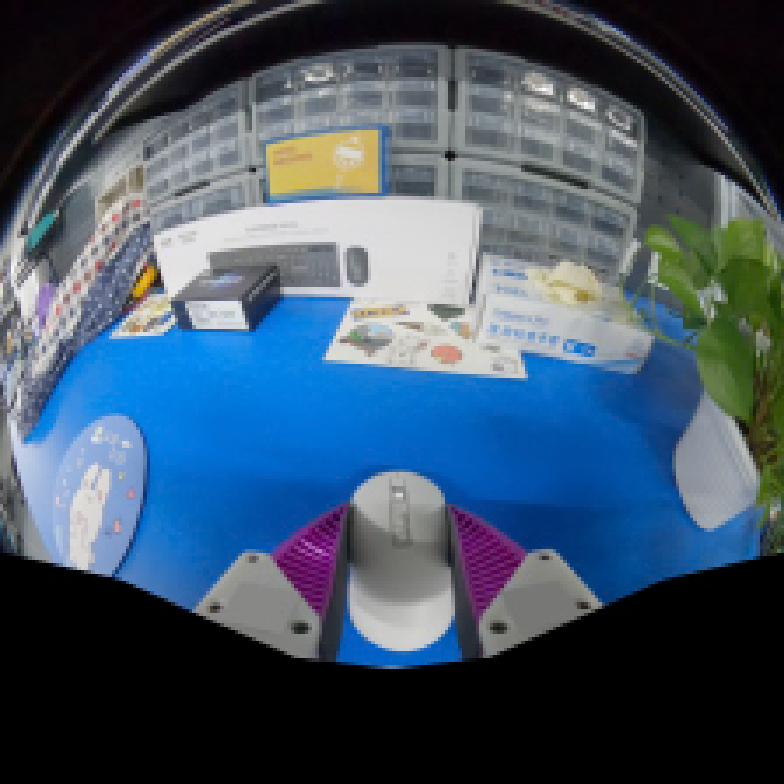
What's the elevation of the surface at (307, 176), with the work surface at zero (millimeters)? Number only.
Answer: 173
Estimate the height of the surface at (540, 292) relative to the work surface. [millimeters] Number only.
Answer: 69
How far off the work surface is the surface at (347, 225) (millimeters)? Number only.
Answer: 105
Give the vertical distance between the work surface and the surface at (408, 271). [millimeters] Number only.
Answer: 47
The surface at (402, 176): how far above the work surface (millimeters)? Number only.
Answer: 161
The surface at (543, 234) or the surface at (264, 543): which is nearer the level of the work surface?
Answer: surface at (264, 543)
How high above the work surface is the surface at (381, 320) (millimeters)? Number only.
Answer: 0
